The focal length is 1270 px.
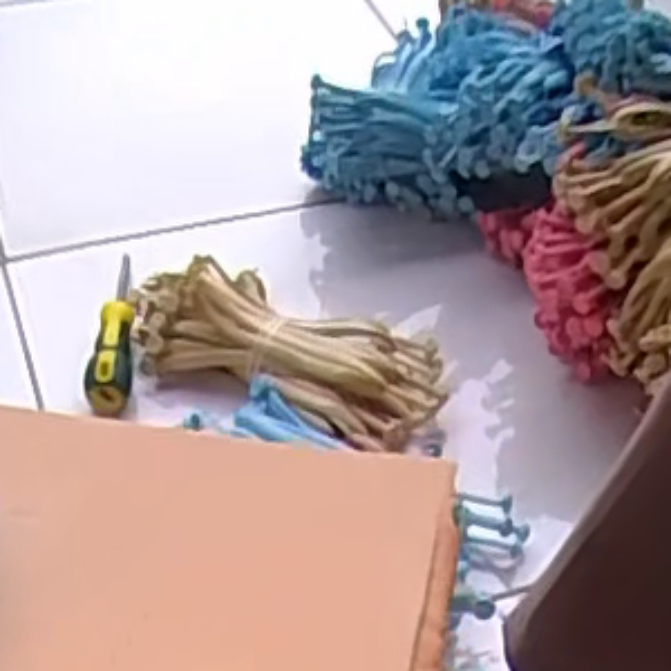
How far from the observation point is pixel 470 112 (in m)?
0.870

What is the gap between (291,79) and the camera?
1.382m

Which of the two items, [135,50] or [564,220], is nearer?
[564,220]

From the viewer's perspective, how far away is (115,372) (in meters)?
0.815

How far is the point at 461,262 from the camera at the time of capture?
93.2cm

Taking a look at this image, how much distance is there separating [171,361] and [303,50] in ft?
1.988

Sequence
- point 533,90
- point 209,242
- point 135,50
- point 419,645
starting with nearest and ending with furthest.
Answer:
point 419,645 → point 533,90 → point 209,242 → point 135,50

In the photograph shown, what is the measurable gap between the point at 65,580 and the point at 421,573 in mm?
122

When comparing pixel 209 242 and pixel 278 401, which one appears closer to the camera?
pixel 278 401

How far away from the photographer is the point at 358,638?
0.420 metres

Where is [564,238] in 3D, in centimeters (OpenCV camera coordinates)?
(14.3, -6.1, 79.0)

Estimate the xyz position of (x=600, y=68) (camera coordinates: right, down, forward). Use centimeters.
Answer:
(16.8, -16.8, 80.6)

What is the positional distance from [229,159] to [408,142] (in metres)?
0.614

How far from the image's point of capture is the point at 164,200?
153.4cm

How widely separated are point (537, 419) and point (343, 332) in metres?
0.149

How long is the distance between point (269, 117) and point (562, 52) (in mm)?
583

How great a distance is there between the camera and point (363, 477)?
462 millimetres

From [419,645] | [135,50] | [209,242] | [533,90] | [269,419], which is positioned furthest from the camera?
[135,50]

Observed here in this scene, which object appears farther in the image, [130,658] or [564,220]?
[564,220]

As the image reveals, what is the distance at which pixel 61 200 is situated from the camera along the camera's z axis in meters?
1.500

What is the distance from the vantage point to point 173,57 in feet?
4.281

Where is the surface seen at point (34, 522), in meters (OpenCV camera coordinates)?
(-0.105, 0.066, 0.448)

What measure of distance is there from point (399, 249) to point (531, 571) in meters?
0.309
